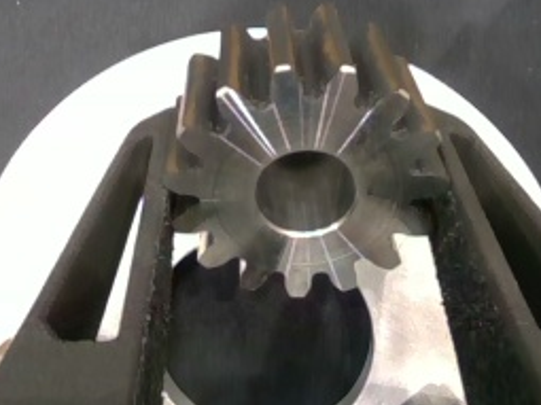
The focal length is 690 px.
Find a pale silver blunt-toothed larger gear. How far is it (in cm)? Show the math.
Position in the image: (302, 170)
Endpoints: (234, 26), (356, 280)
Span in pixels = √((356 − 234)² + (280 − 26)²) = 282 px
Actual span ≈ 4.6 cm
Depth = focal length × actual span ÷ span in pixels = 690 × 4.6 ÷ 282 = 11.3 cm
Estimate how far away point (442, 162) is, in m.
0.10
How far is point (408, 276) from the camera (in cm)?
14.9
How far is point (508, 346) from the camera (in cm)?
7.9
